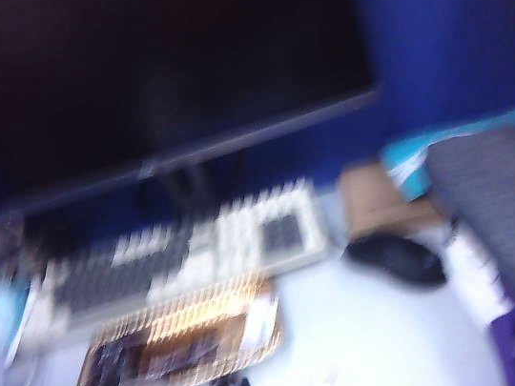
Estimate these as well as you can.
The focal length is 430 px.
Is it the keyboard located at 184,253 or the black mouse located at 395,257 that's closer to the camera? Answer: I'd say the black mouse.
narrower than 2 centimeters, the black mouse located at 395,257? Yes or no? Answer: no
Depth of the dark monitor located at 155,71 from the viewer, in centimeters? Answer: Around 49.6 centimeters.
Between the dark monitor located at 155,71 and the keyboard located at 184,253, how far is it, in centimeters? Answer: That's roughly 24.8 centimeters.
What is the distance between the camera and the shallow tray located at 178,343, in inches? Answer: Its depth is about 19.3 inches.
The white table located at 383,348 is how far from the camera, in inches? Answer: Approximately 16.4 inches.
